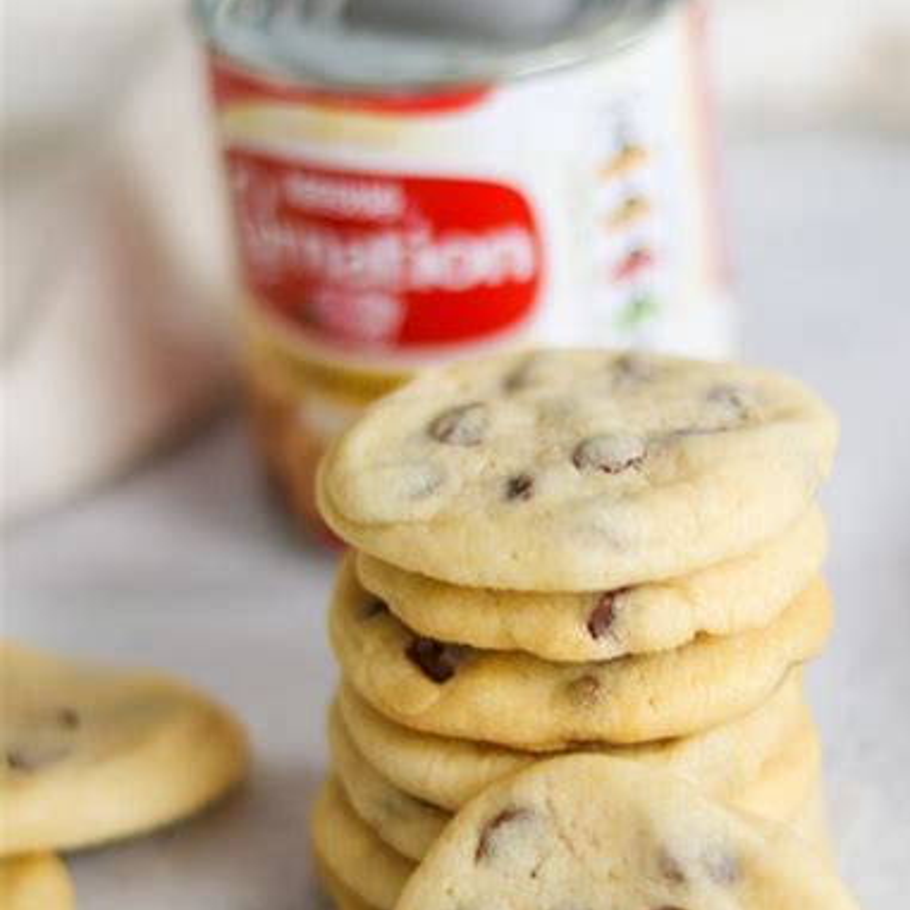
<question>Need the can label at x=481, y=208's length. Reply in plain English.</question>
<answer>Probably 0.069 metres.</answer>
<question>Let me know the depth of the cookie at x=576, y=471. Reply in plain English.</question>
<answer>Close to 0.460 metres.</answer>
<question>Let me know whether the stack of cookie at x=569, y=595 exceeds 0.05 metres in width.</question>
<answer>Yes</answer>
